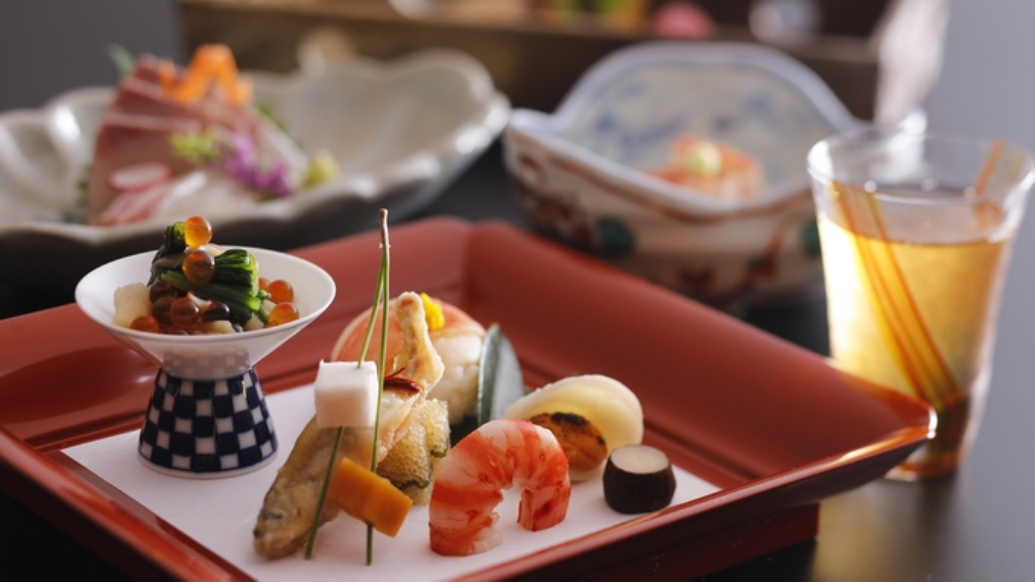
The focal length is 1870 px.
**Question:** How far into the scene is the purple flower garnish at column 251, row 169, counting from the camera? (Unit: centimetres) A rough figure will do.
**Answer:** 74

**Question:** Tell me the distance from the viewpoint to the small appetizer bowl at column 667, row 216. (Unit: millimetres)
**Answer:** 667

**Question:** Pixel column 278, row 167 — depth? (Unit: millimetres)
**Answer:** 747

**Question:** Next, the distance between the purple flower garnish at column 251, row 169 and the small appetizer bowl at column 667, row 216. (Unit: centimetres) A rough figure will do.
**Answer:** 17

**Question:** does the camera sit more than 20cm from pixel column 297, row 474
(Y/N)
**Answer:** Y

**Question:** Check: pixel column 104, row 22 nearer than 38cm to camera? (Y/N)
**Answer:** N

